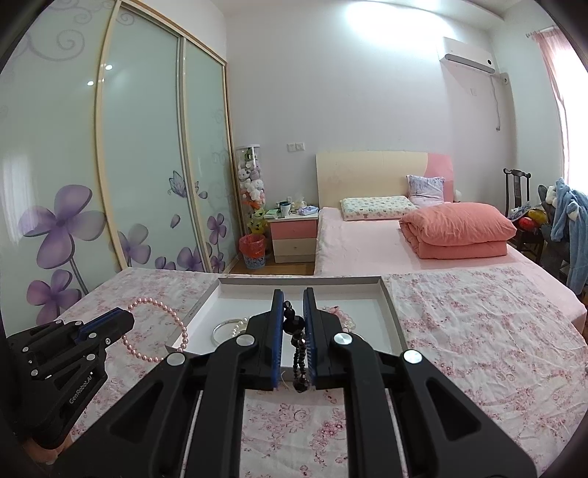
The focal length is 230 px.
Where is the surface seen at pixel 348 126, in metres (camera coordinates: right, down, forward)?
(0.549, -1.135, 2.049)

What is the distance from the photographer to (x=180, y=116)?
1.36 m

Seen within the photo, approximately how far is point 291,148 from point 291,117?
0.33 m

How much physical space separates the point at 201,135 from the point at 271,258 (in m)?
1.38

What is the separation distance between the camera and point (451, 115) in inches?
70.30

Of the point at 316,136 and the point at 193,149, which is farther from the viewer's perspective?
the point at 316,136

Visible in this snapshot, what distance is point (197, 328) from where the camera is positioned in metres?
0.34

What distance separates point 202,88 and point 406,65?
6.920 feet

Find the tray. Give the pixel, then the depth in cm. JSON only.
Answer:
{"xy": [390, 305], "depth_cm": 32.8}

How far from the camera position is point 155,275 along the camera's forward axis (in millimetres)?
554

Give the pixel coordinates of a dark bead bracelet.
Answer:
[298,349]

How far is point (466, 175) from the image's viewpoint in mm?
1975

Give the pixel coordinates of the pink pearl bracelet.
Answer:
(162, 331)

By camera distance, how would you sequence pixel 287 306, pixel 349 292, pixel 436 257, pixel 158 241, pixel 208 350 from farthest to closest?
pixel 158 241
pixel 436 257
pixel 349 292
pixel 208 350
pixel 287 306

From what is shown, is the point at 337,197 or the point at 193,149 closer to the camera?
the point at 193,149

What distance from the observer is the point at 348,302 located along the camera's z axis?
38.8 centimetres

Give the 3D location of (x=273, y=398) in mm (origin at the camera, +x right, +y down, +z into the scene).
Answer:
(-24, 189, 219)

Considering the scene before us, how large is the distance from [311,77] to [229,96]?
91.3cm

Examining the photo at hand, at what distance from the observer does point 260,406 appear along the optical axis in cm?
20.8

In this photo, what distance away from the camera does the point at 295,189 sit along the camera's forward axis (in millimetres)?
2345
